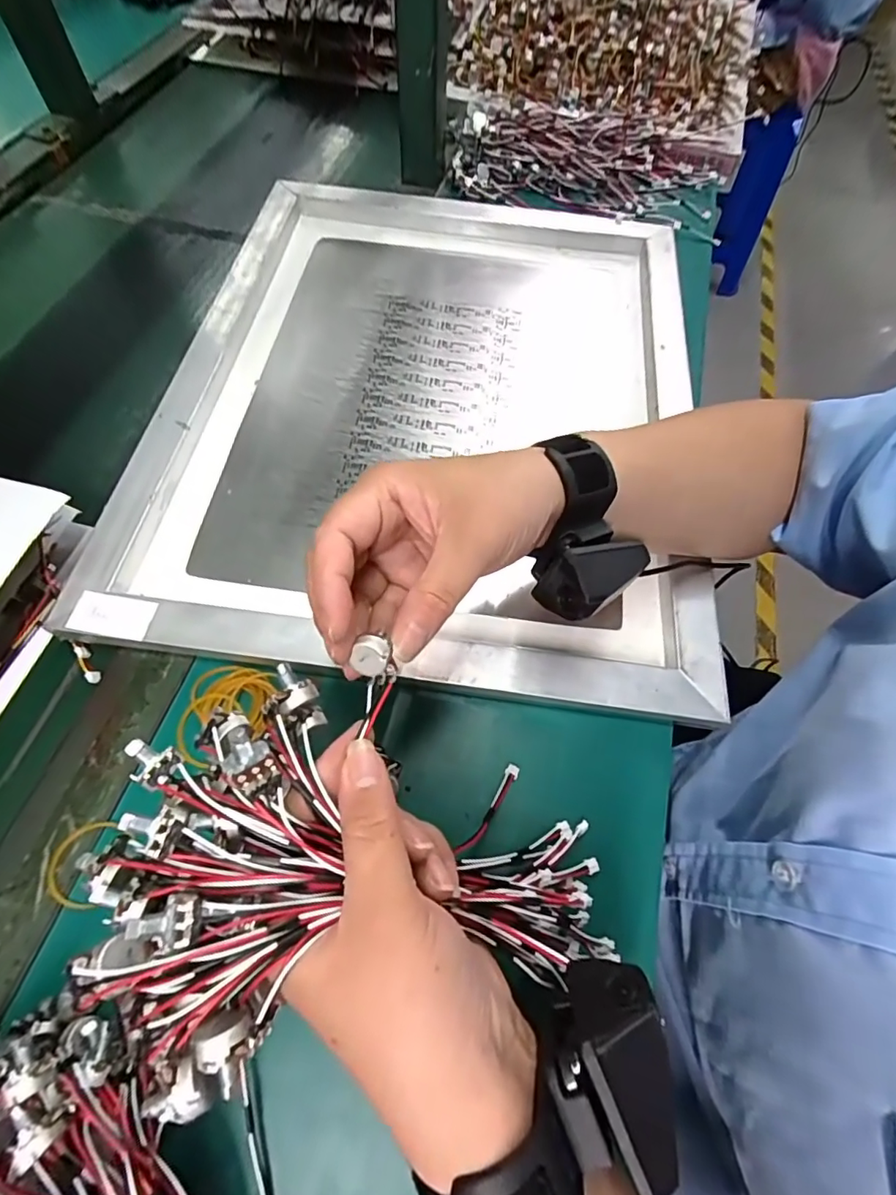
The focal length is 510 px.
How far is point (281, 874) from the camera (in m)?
0.19
